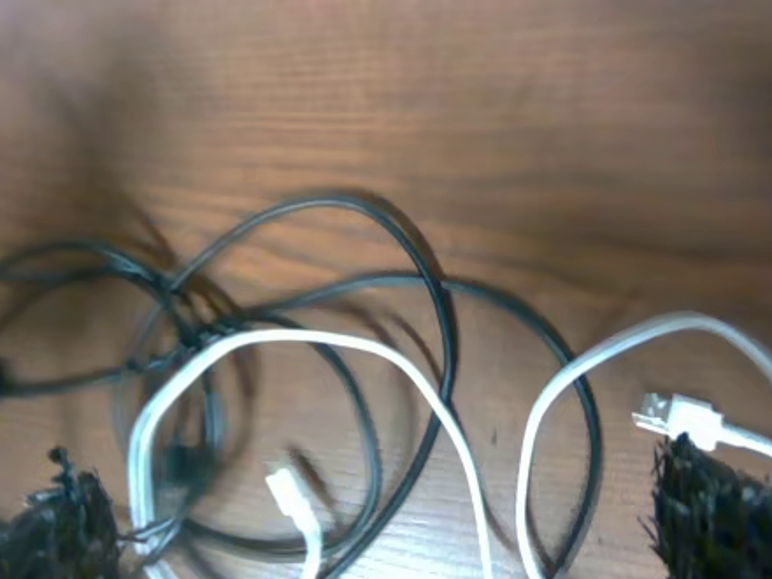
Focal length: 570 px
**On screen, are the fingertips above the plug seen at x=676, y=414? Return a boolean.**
False.

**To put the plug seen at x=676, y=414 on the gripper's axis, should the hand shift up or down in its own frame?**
Shift down.

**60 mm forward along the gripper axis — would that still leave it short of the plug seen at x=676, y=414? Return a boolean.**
True

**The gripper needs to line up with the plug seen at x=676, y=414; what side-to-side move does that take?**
It's 113 mm right.

